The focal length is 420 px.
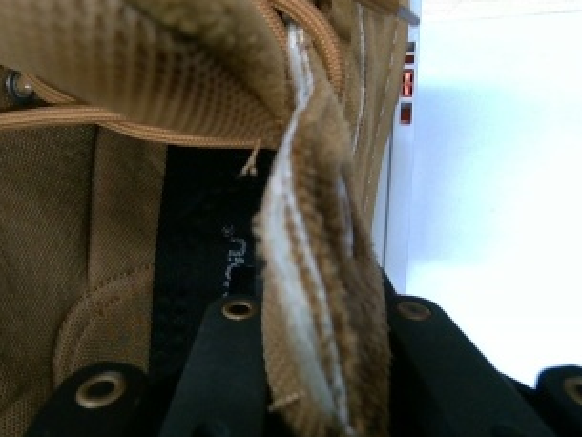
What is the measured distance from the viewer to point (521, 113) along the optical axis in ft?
1.075

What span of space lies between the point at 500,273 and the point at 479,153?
0.312 ft

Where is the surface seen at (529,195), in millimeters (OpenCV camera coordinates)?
(181, -18, 326)

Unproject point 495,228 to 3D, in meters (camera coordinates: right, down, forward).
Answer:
(0.158, 0.007, 0.332)

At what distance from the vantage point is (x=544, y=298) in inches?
12.74

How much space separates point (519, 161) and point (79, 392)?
34.6 centimetres

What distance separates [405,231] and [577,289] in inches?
5.07

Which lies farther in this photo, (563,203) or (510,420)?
(563,203)

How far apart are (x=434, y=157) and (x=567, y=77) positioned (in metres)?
0.110

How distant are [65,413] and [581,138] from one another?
0.371 metres

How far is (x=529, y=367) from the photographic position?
326mm

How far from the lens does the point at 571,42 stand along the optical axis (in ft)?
1.053

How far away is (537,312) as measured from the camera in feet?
1.066

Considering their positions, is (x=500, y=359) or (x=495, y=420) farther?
(x=500, y=359)

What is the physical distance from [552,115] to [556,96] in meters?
0.014

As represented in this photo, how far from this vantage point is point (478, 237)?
33.4 cm

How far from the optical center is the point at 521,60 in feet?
1.076

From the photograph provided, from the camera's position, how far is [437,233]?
34.1 centimetres

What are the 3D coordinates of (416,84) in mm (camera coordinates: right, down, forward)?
(102, -109, 343)

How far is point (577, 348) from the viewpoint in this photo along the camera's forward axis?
31.9 centimetres
